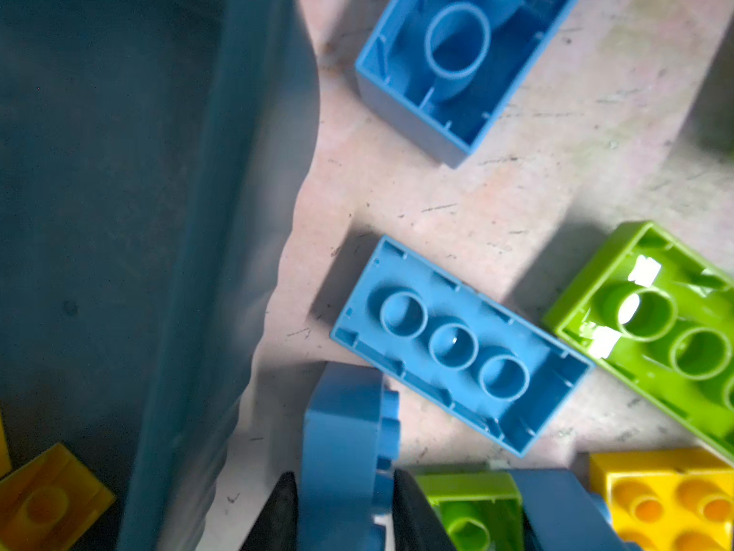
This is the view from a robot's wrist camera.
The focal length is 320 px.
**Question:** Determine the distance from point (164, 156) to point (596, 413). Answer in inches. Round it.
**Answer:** Approximately 6 in.

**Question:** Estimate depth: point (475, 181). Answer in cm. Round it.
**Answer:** Estimated at 10 cm.

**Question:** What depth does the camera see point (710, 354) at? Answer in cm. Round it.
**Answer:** 9 cm or so.

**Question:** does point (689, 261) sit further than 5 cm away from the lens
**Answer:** Yep.

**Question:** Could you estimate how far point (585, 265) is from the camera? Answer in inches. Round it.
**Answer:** Estimated at 4 in.

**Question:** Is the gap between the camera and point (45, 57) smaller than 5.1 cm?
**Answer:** Nope.

